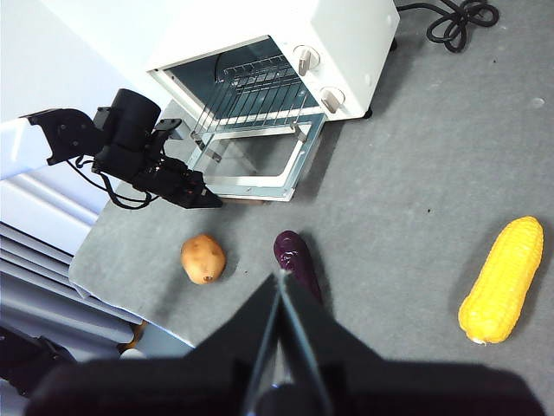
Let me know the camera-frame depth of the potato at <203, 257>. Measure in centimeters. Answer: 59.1 centimeters
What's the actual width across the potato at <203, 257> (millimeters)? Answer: 65 millimeters
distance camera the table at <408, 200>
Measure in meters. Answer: 0.499 meters
